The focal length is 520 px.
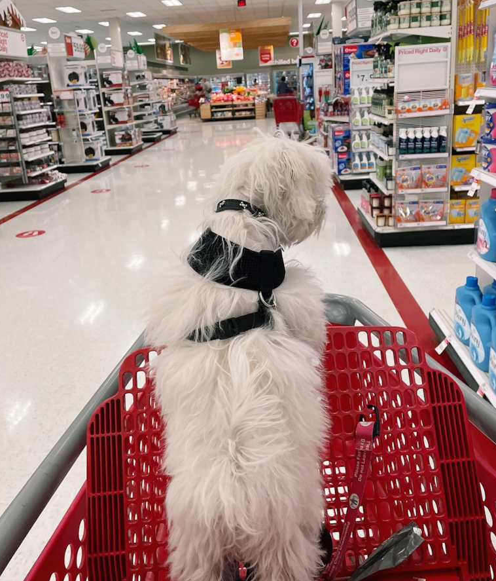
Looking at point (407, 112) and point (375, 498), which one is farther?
point (407, 112)

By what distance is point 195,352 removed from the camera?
1.08 metres

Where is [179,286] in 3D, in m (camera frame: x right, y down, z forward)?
(-0.15, -0.01, 1.17)

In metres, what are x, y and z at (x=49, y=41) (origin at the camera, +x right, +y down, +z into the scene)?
(-4.12, -5.16, 10.89)

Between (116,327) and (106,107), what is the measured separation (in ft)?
36.3

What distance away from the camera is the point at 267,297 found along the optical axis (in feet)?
3.71

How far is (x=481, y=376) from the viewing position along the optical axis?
252cm

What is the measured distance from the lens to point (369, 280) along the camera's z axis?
416 cm

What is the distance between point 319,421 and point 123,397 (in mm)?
486

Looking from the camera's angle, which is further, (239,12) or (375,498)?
(239,12)

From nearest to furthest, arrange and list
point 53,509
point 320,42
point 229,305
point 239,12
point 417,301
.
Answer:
point 229,305, point 53,509, point 417,301, point 320,42, point 239,12

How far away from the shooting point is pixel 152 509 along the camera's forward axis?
1.23 m

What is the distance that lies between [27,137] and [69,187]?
1.28 m

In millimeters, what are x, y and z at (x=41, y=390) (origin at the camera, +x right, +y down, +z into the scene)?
(-1155, 560, 2919)

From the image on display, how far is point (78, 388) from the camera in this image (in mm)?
2926

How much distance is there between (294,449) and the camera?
3.27ft

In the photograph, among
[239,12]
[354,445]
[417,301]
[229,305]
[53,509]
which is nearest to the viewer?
[229,305]

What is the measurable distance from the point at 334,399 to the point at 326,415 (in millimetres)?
151

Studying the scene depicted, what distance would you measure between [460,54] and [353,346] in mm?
3878

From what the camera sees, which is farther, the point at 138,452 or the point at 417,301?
the point at 417,301

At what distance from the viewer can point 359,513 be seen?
131 centimetres

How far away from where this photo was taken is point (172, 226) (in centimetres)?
630

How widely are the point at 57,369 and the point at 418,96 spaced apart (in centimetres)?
357
